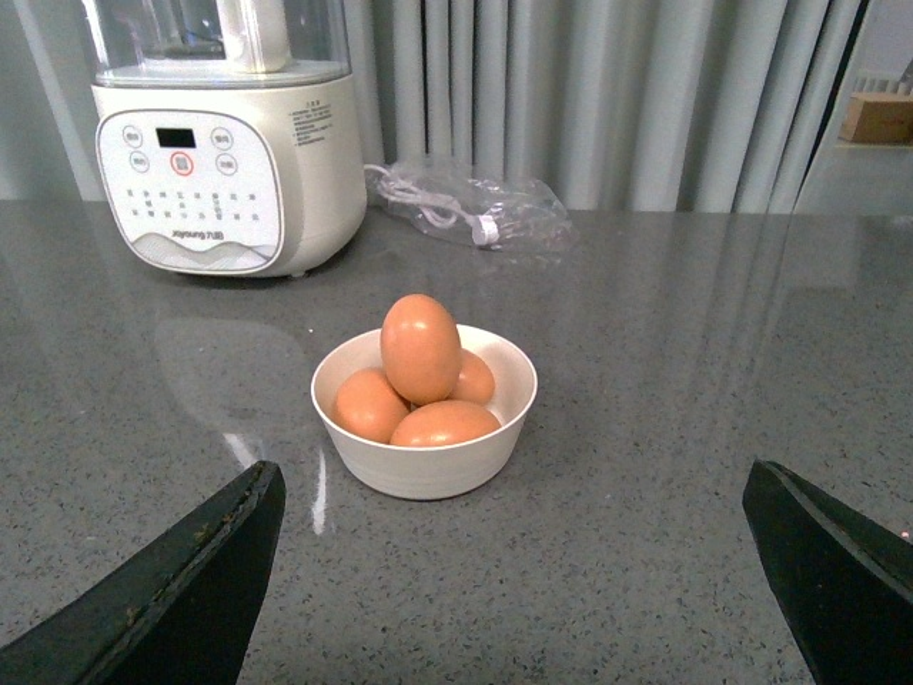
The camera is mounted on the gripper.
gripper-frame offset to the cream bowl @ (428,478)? The TCP reaches the cream bowl @ (428,478) after a tool-frame translation of 2.2 cm to the left, 11.9 cm down and 12.8 cm forward.
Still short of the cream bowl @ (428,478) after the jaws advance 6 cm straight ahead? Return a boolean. True
